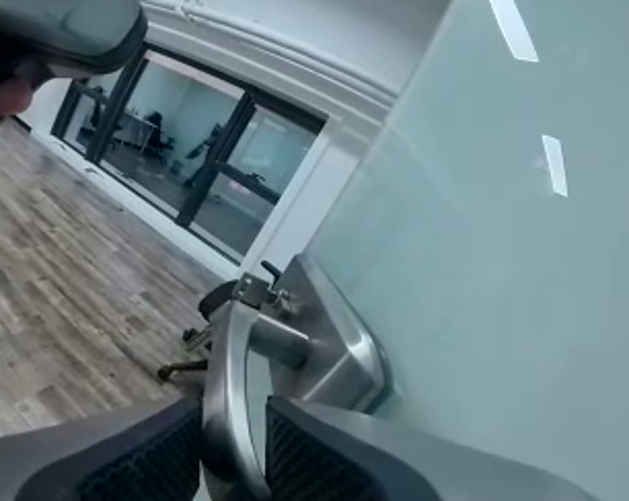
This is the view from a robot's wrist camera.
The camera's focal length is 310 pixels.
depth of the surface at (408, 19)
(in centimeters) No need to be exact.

About 228 cm

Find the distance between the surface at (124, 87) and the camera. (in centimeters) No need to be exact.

About 292 cm

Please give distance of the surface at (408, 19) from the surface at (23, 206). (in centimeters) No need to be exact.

About 338 cm

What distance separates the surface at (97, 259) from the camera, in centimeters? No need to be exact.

About 172 cm

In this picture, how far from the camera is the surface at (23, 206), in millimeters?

About 1576 mm

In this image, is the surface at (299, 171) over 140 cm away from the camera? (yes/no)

Yes

